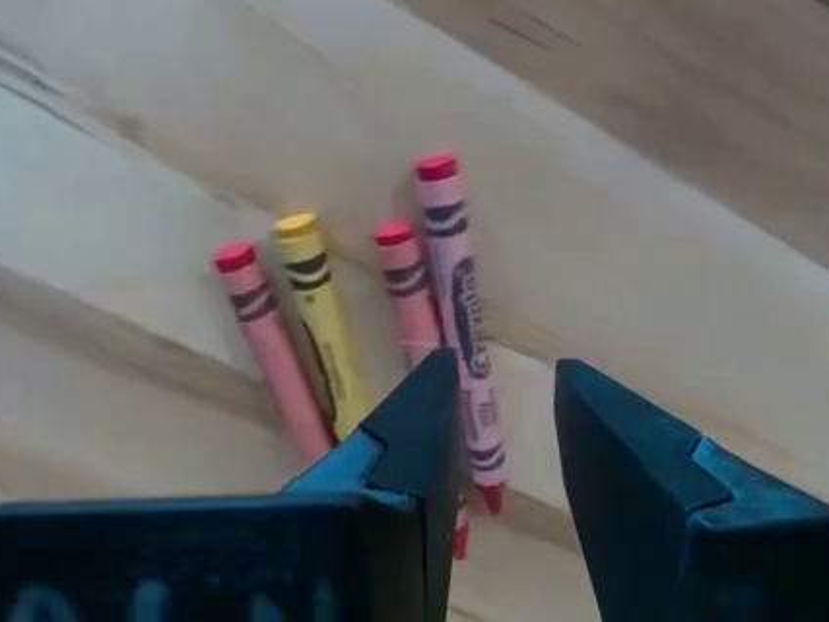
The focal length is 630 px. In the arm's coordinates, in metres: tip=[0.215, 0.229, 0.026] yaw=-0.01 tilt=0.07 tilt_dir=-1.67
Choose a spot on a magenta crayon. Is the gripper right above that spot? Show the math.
Magenta crayon: pixel (441, 187)
Where the gripper would land: (512, 291)
Error right in the picture ≈ -0.015 m
Error up in the picture ≈ 0.025 m
Picture right, in the arm's axes = (cos(yaw), sin(yaw)) = (cos(-0.01), sin(-0.01)) = (1.000, -0.010)
Picture up, in the arm's axes = (-sin(yaw), cos(yaw)) = (0.010, 1.000)
Move = error right × picture right + error up × picture up = -0.015 × (1.000, -0.010) + 0.025 × (0.010, 1.000) = (-0.015, 0.025) m
Goal = tip + move = (0.215, 0.229) + (-0.015, 0.025) = (0.200, 0.254) m
Length of the move = √((-0.015)² + 0.025²) = 0.029 m
Lined up (within 0.02 m)? 0.029 ≥ 0.02, so no
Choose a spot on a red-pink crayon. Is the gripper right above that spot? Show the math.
Red-pink crayon: pixel (402, 263)
Where the gripper would land: (512, 291)
Error right in the picture ≈ -0.023 m
Error up in the picture ≈ 0.009 m
Picture right, in the arm's axes = (cos(yaw), sin(yaw)) = (cos(-0.01), sin(-0.01)) = (1.000, -0.010)
Picture up, in the arm's axes = (-sin(yaw), cos(yaw)) = (0.010, 1.000)
Move = error right × picture right + error up × picture up = -0.023 × (1.000, -0.010) + 0.009 × (0.010, 1.000) = (-0.023, 0.009) m
Goal = tip + move = (0.215, 0.229) + (-0.023, 0.009) = (0.192, 0.238) m
Length of the move = √((-0.023)² + 0.009²) = 0.025 m
Lined up (within 0.02 m)? 0.025 ≥ 0.02, so no
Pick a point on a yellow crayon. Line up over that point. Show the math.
Yellow crayon: pixel (307, 265)
Where the gripper would land: (512, 291)
Error right in the picture ≈ -0.043 m
Error up in the picture ≈ 0.010 m
Picture right, in the arm's axes = (cos(yaw), sin(yaw)) = (cos(-0.01), sin(-0.01)) = (1.000, -0.010)
Picture up, in the arm's axes = (-sin(yaw), cos(yaw)) = (0.010, 1.000)
Move = error right × picture right + error up × picture up = -0.043 × (1.000, -0.010) + 0.010 × (0.010, 1.000) = (-0.043, 0.010) m
Goal = tip + move = (0.215, 0.229) + (-0.043, 0.010) = (0.172, 0.239) m
Length of the move = √((-0.043)² + 0.010²) = 0.044 m
Lined up before the move (within 0.02 m)? 0.044 ≥ 0.02, so no
